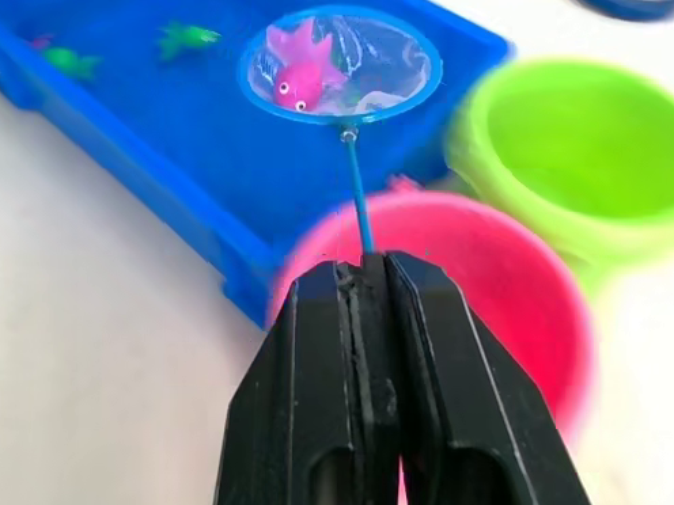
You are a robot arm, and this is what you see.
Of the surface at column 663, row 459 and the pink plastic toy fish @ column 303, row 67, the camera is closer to the pink plastic toy fish @ column 303, row 67.
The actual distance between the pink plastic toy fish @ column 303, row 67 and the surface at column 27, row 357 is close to 0.19m.
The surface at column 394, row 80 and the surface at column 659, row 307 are 0.20m apart.
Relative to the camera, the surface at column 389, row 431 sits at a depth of 0.06m.
